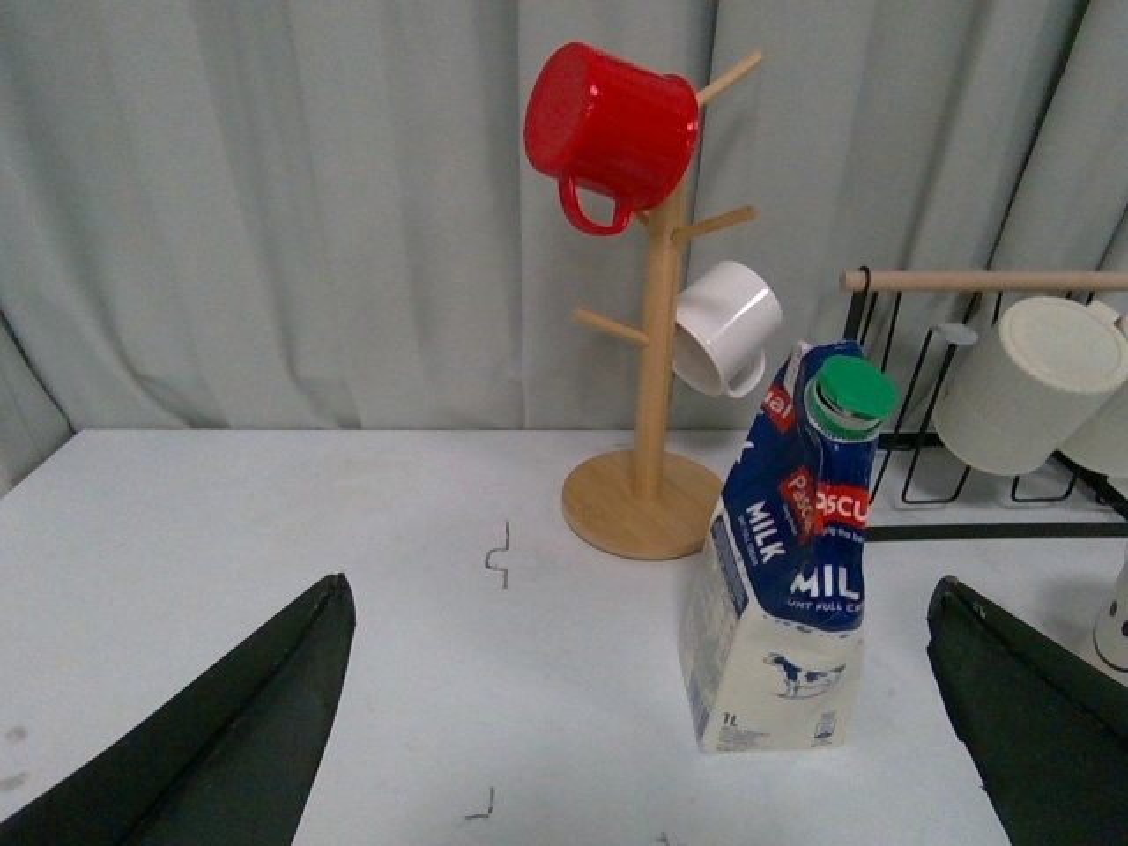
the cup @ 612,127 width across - 3.6 in
